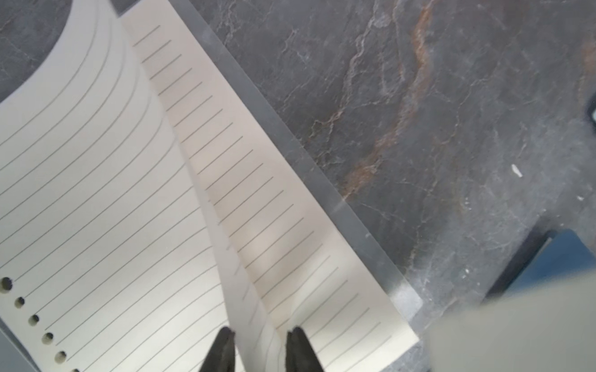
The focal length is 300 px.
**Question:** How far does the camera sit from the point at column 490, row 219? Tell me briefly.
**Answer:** Looks like 0.188 m.

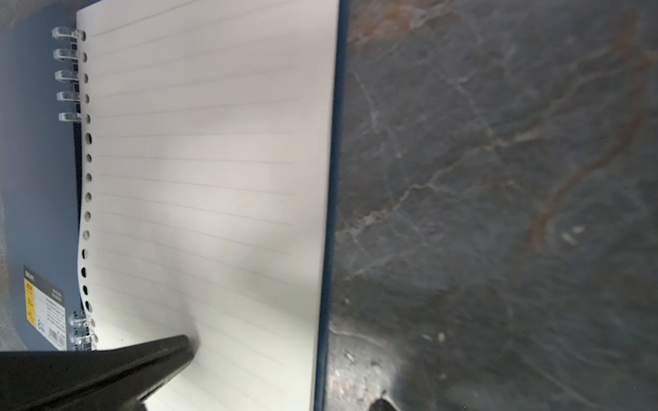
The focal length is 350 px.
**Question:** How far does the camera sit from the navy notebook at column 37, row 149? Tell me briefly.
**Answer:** Looks like 0.200 m.

